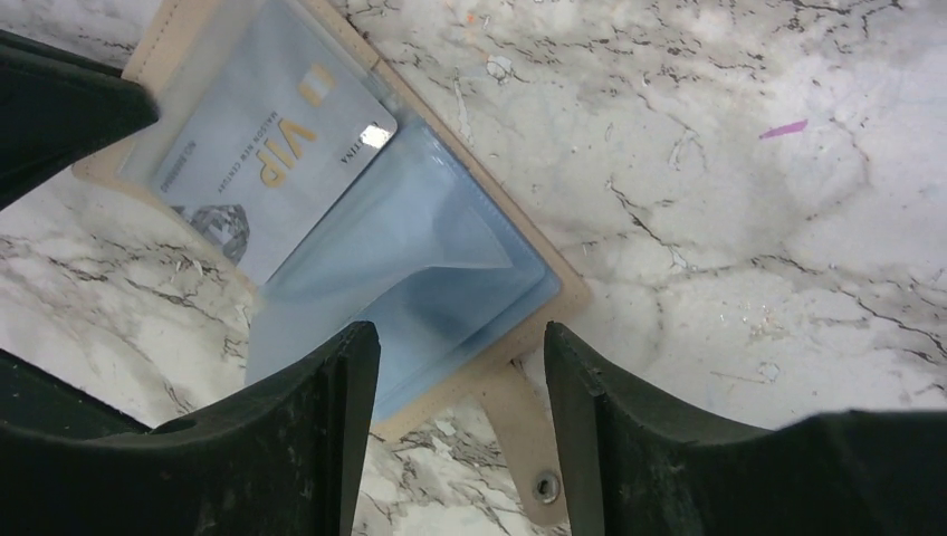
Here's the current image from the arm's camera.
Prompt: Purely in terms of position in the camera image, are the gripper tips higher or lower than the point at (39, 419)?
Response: Higher.

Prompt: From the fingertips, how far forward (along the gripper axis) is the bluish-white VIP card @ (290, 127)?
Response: 55 mm.

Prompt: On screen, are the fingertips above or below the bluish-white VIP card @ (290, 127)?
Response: Below.

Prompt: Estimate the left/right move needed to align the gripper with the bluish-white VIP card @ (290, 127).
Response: 55 mm to the left.

